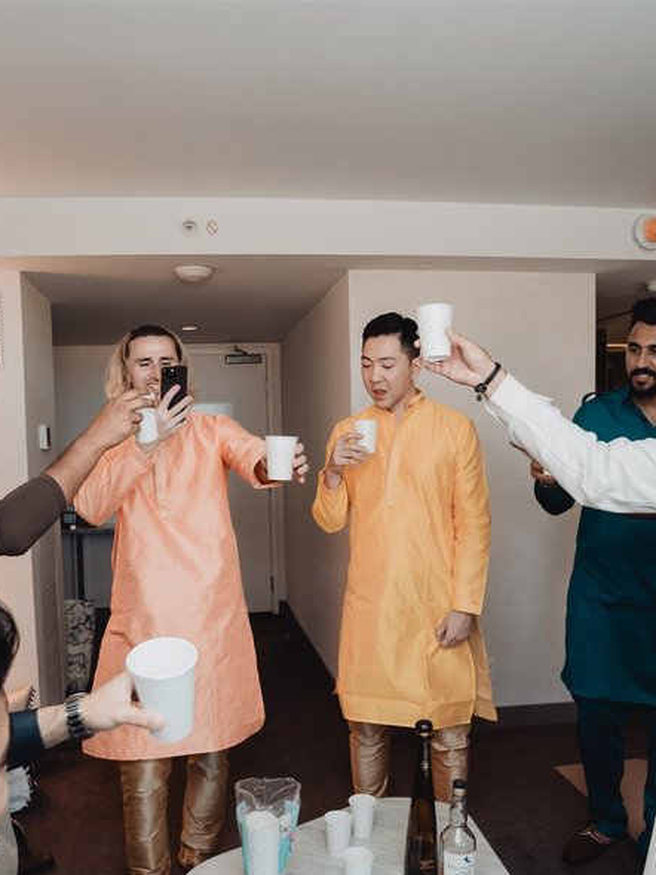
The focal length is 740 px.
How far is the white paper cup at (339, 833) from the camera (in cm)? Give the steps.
Opposite edges: (336, 809), (341, 858)
True size ≈ 11.4 cm
Apparent size = sqrt((341 - 336)^2 + (858 - 809)^2) = 49 px
Depth = focal length * true size / apparent size = 740 * 11.4 / 49 = 172.2 cm
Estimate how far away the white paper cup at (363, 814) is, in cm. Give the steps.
Opposite edges: (362, 793), (362, 842)
True size ≈ 11.6 cm
Apparent size = 842 - 793 = 49 px
Depth = focal length * true size / apparent size = 740 * 11.6 / 49 = 175.2 cm
